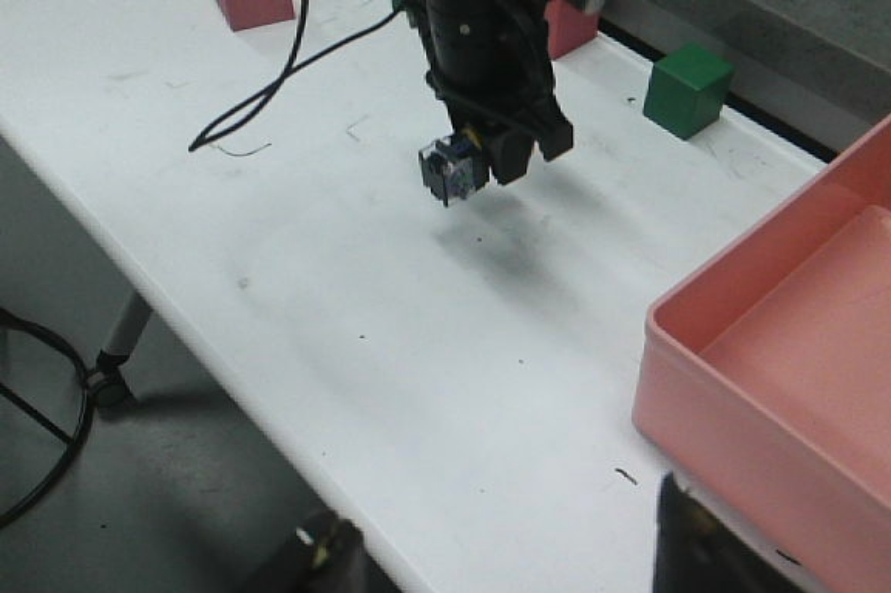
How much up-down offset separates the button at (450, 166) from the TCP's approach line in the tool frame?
0.011 m up

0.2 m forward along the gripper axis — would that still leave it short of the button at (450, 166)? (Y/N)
Y

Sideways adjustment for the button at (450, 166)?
0.032 m to the left

